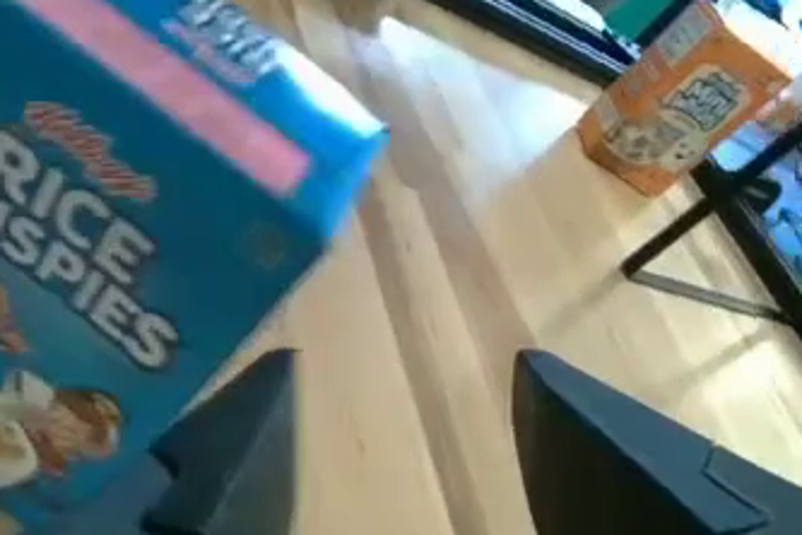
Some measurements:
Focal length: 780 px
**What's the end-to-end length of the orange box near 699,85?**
~11.7 cm

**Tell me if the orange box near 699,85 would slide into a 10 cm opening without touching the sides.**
yep

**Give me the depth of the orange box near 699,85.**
~51.2 cm

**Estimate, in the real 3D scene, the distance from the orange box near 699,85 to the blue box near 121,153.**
~48.9 cm

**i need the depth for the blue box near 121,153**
~11.3 cm

